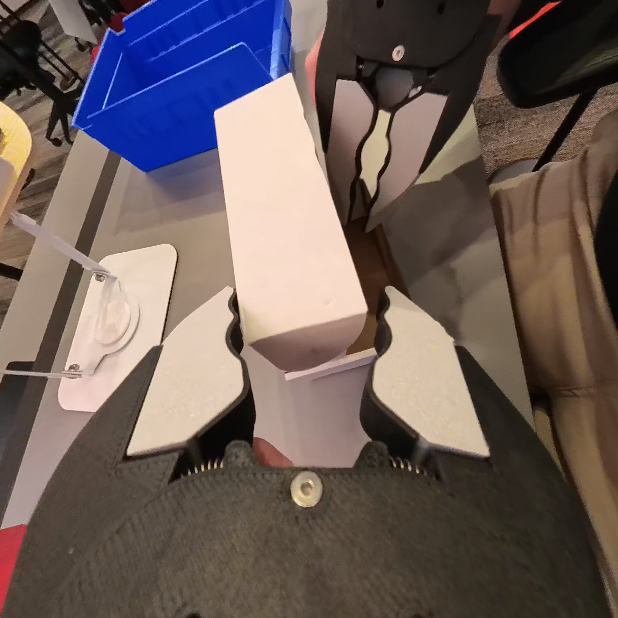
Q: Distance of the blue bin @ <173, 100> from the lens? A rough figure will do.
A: About 33 centimetres
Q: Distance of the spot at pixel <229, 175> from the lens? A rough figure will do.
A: About 14 centimetres
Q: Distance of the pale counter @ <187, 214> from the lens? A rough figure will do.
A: About 38 centimetres
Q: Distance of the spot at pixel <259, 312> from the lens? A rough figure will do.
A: About 11 centimetres
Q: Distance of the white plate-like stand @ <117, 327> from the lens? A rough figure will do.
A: About 34 centimetres
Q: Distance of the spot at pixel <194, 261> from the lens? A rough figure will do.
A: About 35 centimetres
